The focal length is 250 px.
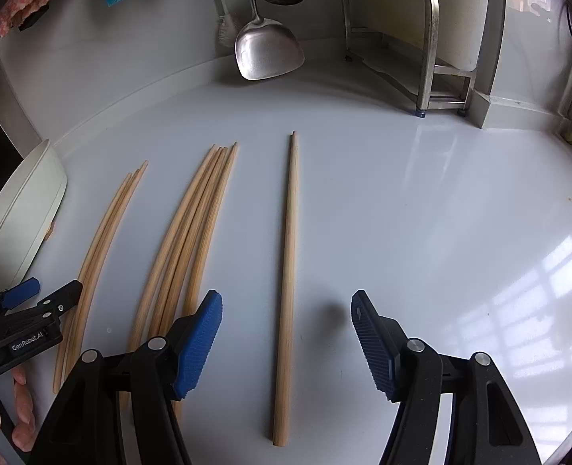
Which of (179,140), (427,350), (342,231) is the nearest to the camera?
(427,350)

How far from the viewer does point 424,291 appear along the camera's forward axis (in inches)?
4.82

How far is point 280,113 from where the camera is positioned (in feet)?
0.804

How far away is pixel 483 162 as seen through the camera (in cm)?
17.0

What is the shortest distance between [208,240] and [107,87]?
420 mm

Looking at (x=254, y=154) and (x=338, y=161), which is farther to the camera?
(x=254, y=154)

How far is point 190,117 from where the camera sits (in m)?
0.280

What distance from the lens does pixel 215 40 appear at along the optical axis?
304mm

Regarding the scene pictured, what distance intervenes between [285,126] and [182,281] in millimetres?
173

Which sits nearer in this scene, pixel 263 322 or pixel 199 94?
pixel 263 322

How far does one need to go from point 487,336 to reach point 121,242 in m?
0.277

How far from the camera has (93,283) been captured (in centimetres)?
15.5

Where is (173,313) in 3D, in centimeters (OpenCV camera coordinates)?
(-7.0, 5.0, 13.5)

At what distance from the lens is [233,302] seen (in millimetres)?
137

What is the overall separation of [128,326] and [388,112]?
30.5 centimetres

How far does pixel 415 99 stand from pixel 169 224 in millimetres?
272

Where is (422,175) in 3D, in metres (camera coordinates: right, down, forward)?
(0.108, -0.046, 0.170)

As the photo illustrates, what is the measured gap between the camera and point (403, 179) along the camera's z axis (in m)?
0.170

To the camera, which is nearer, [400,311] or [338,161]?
[400,311]

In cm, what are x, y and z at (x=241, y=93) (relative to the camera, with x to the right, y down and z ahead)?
(-6.1, -19.2, 29.5)

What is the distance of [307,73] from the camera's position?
12.22 inches

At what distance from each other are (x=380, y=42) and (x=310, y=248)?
40.3 cm

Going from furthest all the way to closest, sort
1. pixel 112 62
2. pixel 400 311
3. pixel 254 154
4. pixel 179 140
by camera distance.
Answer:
pixel 112 62 > pixel 179 140 > pixel 254 154 > pixel 400 311
